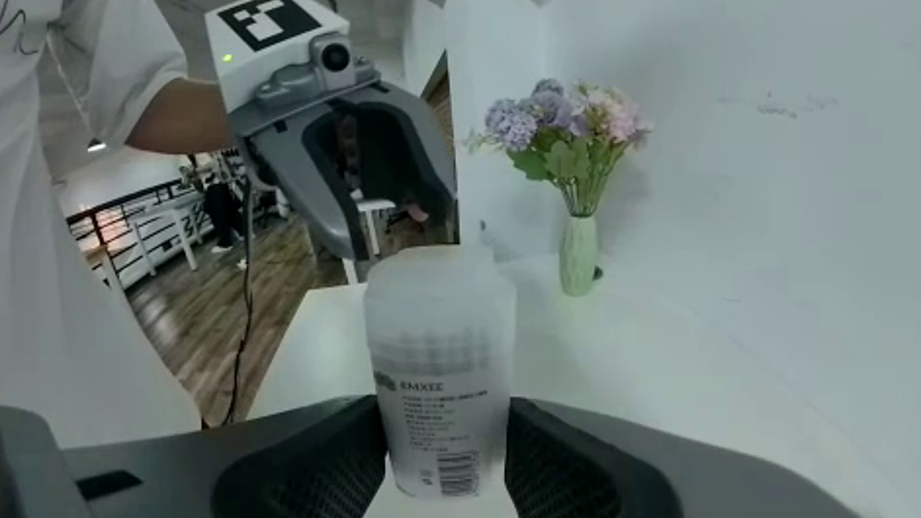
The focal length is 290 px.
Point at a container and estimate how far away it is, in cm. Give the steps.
Location: (438, 382)
Opposite edges: (374, 372), (509, 372)
Apparent size = 509 − 374 = 135 px
Real size ≈ 4.1 cm
Distance from the camera = focal length × real size ÷ apparent size = 290 × 4.1 ÷ 135 = 8.8 cm
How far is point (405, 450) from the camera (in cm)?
9.0
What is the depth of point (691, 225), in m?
0.345
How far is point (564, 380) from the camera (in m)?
0.303
